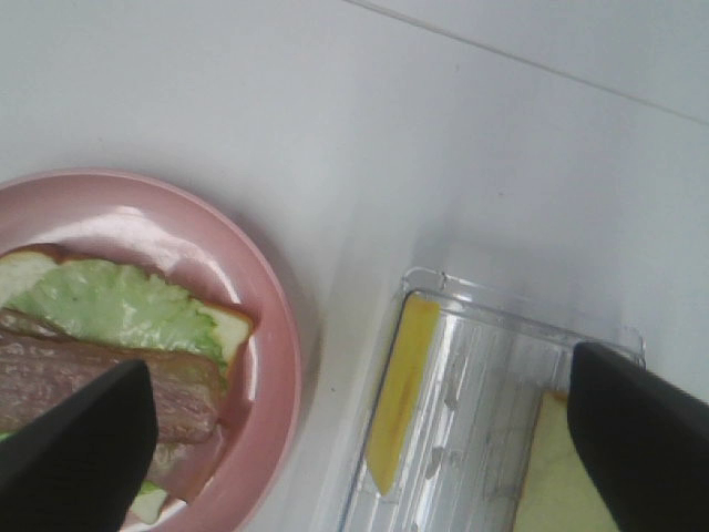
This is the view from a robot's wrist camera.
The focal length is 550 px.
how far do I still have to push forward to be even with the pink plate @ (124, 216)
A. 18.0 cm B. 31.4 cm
A
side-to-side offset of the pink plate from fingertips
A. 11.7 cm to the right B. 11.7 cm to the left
B
